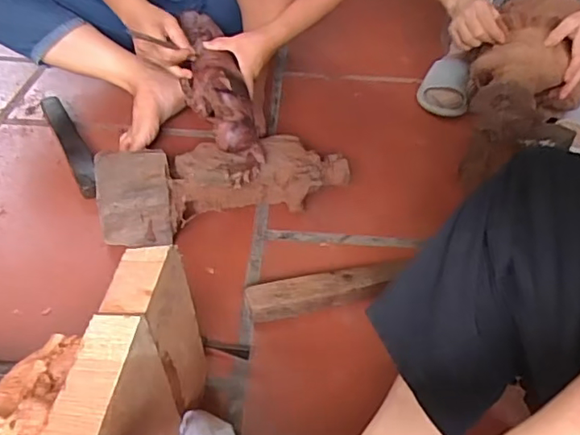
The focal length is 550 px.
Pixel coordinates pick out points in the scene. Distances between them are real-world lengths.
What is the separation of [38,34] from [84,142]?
19.9 centimetres

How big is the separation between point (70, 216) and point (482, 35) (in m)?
0.724

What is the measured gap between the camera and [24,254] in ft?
2.593

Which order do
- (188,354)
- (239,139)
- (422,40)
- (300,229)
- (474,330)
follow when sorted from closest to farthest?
1. (474,330)
2. (188,354)
3. (239,139)
4. (300,229)
5. (422,40)

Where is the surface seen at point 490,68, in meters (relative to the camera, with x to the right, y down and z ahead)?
(0.315, -0.236, 0.876)

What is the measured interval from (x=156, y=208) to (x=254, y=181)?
14.3 centimetres

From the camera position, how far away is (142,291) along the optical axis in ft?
1.509

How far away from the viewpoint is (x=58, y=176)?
2.955 feet

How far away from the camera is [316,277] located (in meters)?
0.731

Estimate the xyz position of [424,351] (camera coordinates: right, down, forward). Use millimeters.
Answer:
(123, 123, 512)

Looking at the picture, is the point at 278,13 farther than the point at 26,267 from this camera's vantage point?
Yes

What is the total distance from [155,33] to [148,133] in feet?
0.606

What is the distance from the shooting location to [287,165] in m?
0.827

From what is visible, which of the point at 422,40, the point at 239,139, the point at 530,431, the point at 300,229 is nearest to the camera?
the point at 530,431

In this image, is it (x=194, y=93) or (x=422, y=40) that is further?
(x=422, y=40)

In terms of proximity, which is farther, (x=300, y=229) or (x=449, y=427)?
(x=300, y=229)

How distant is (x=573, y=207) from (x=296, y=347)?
0.347m

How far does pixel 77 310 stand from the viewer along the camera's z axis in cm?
72.7

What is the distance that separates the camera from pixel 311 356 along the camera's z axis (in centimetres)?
66.6

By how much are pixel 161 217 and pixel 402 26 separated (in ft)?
2.860

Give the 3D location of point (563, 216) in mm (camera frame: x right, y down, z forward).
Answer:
(247, -1, 505)

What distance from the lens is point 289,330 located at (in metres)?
0.702

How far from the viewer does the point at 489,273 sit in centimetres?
50.0
